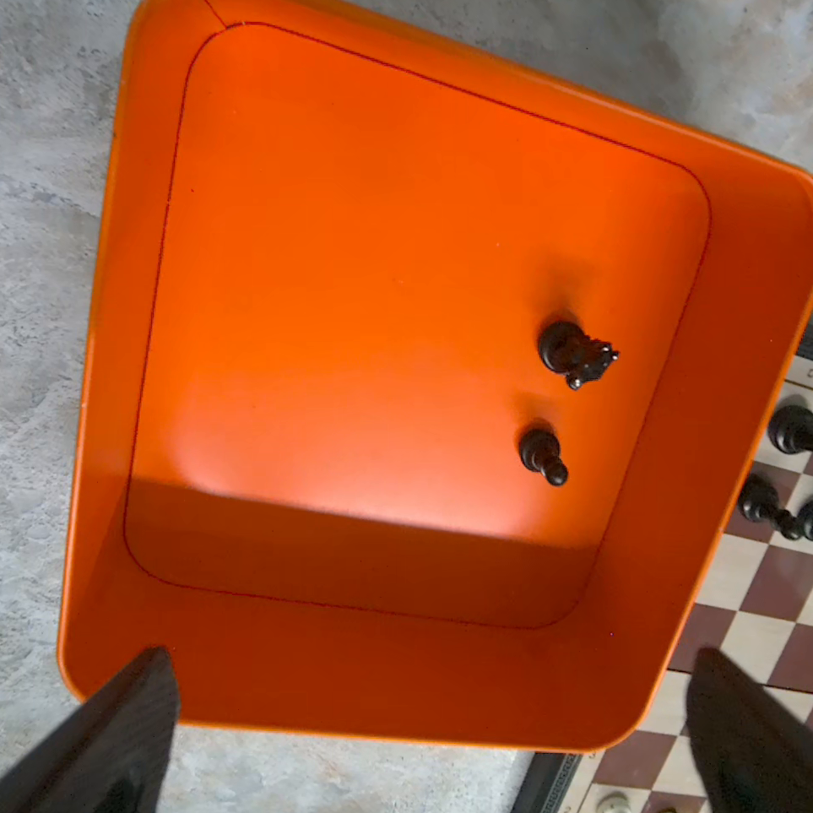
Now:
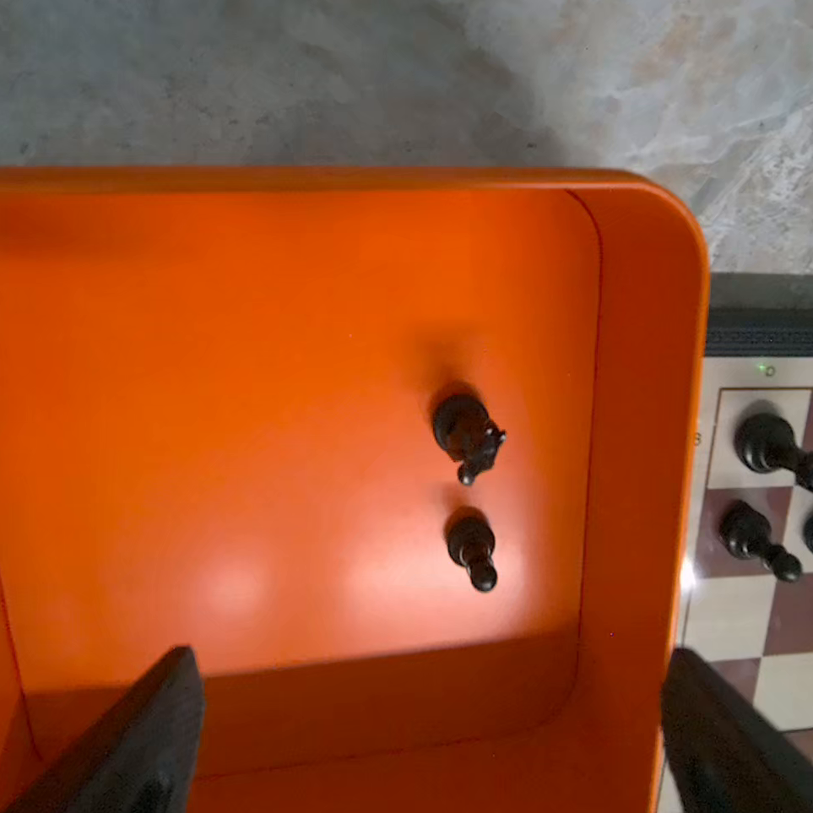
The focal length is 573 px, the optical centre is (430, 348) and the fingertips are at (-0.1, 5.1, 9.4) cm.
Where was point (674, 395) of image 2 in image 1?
[767, 358]
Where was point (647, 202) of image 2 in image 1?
[794, 188]
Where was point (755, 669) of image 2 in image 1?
[729, 619]
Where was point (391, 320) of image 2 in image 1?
[533, 241]
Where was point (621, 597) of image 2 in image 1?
[657, 527]
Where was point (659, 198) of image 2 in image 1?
[809, 186]
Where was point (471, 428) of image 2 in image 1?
[584, 346]
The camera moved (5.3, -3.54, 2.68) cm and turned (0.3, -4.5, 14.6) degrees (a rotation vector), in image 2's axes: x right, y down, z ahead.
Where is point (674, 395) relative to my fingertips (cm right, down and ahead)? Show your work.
Same point in image 1: (767, 358)
Lens distortion: small
Without the rotation = (767, 358) rotated by (-0.3, 4.5, -14.6) degrees = (821, 266)
Parallax in x = 821 - 674 = 147 px
Pixels from centre = 821 - 430 = 391 px
Depth = (focal length * move right - pixels from centre * move ahead) / parallax = (573 * 5.3 - 391 * 2.68) / 147 = (3036.9 - 1047.88) / 147 = 1989.02 / 147 = 13.5 cm
Right of the camera = (x - centre x) * depth / focal length = (674 - 430) * 13.5 / 573 = 5.7 cm
Down from the camera = (y - centre y) * depth / focal length = (395 - 348) * 13.5 / 573 = 1.1 cm
From the fingertips = (right, down, depth) - fingertips = (5.7, 1.1, 13.5) - (-0.1, 5.1, 9.4) = (5.8, -4.0, 4.1) cm
Between the fingers? no
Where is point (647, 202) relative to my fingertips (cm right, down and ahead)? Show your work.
Same point in image 1: (794, 188)
Lens distortion: small
Without the rotation = (794, 188) rotated by (-0.3, 4.5, -14.6) degrees = (804, 86)
Parallax in x = 804 - 647 = 157 px
Pixels from centre = 804 - 430 = 374 px
Depth = (focal length * move right - pixels from centre * move ahead) / parallax = (573 * 5.3 - 374 * 2.68) / 157 = (3036.9 - 1002.32) / 157 = 2034.58 / 157 = 13.0 cm
Right of the camera ~ 4.9 cm
Down from the camera ~ -3.1 cm
From the fingertips = (right, down, depth) - fingertips = (4.9, -3.1, 13.0) - (-0.1, 5.1, 9.4) = (5.0, -8.2, 3.6) cm
Between the fingers? no
